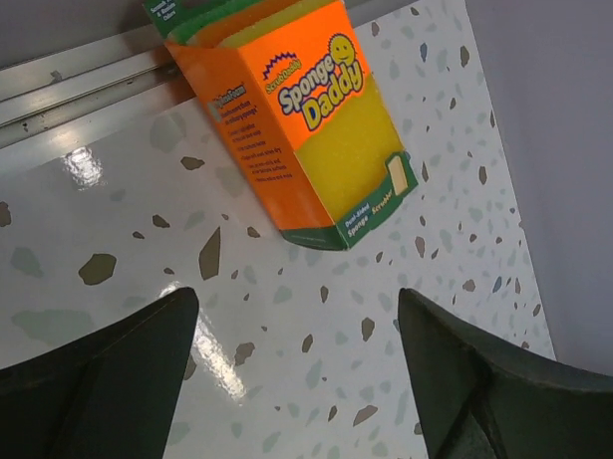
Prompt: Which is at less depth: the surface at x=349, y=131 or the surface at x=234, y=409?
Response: The surface at x=349, y=131.

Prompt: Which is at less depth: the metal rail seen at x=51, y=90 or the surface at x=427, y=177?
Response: The metal rail seen at x=51, y=90.

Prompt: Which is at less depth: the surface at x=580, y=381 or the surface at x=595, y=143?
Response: The surface at x=580, y=381.

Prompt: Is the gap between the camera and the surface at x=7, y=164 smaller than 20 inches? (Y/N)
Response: Y.

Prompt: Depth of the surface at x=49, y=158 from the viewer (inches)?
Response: About 7.6 inches.

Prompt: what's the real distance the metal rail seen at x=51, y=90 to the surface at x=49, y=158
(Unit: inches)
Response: About 1.3 inches.

